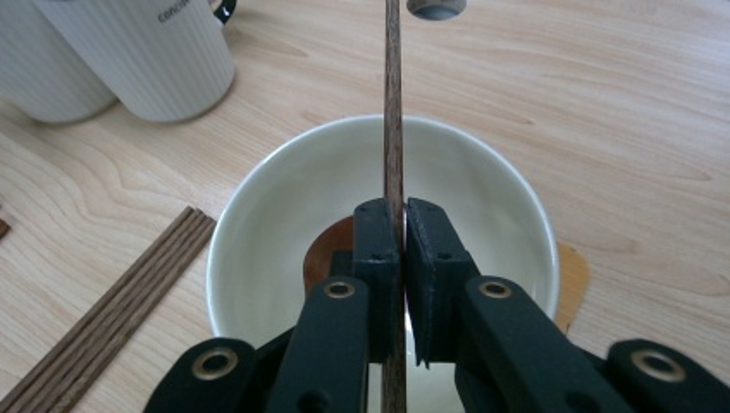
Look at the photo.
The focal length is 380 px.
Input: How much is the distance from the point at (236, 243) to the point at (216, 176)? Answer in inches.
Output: 4.4 inches
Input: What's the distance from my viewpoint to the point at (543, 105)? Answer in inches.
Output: 9.7 inches
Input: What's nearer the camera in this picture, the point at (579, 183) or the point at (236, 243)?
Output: the point at (236, 243)
